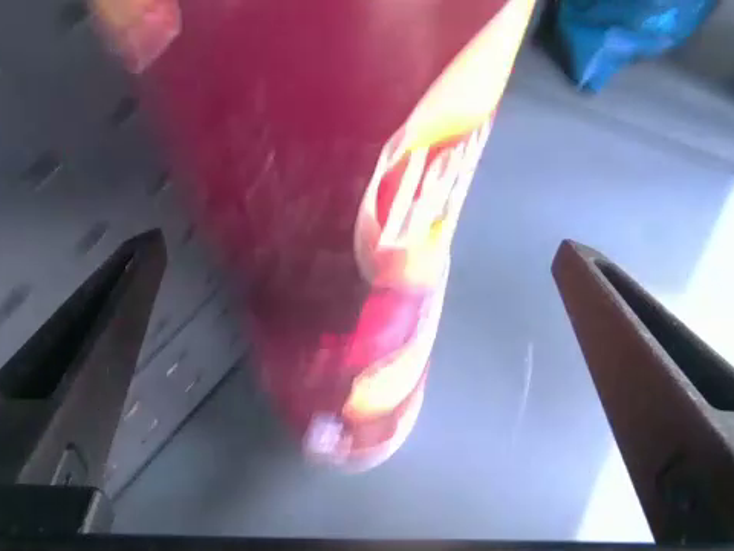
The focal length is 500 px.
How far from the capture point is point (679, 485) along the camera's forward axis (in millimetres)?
84

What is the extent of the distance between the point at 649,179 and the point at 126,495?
31.7 cm

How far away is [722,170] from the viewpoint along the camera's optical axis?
0.316 meters

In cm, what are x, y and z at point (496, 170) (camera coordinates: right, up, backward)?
(7.6, 6.2, -30.4)

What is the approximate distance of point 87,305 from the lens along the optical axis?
8.9 centimetres

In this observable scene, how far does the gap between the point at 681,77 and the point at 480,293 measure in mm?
235

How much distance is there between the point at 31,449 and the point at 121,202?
0.071 meters

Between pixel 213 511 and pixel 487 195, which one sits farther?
pixel 487 195

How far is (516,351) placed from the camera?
0.769 ft

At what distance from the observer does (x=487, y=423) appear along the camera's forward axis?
0.213 metres

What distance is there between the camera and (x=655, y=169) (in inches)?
12.33

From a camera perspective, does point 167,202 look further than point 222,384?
No

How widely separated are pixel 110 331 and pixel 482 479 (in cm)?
16.0

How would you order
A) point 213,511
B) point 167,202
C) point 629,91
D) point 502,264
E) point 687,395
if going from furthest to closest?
1. point 629,91
2. point 502,264
3. point 213,511
4. point 167,202
5. point 687,395

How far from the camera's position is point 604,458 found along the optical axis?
20.8 cm

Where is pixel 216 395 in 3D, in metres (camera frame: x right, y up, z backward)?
(-0.063, -0.051, -0.205)

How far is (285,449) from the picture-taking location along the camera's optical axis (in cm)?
19.6

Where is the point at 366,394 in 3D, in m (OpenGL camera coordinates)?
(0.000, -0.036, -0.154)

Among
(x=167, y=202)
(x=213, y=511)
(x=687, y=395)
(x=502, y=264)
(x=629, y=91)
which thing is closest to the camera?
(x=687, y=395)

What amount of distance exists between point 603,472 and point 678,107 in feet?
0.845

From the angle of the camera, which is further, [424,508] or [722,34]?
[722,34]

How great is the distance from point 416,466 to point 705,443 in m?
0.134

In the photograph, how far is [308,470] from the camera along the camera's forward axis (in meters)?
0.192
